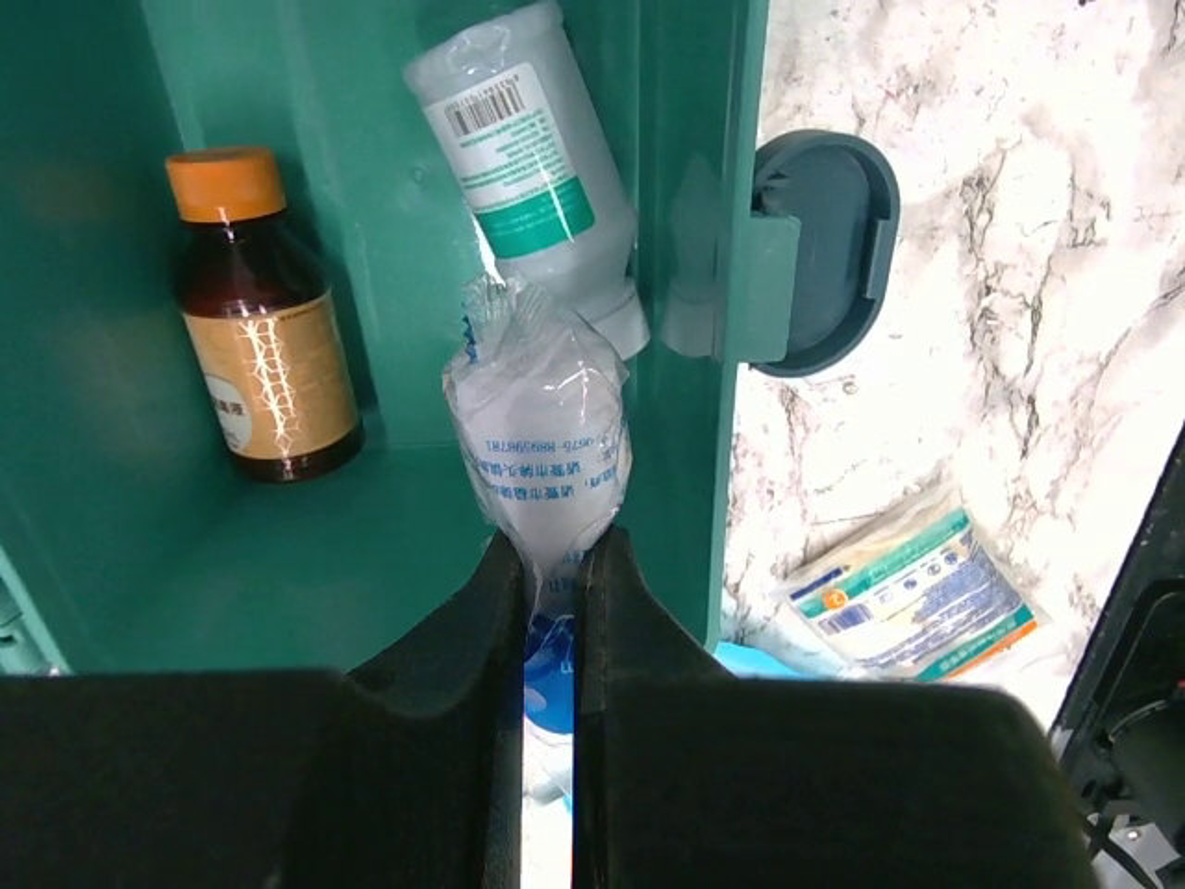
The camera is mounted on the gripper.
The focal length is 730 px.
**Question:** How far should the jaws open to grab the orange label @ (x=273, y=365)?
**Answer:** 4.1 centimeters.

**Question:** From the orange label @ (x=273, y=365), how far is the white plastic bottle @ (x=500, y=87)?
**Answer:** 10.4 centimeters.

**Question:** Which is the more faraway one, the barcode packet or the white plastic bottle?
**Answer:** The barcode packet.

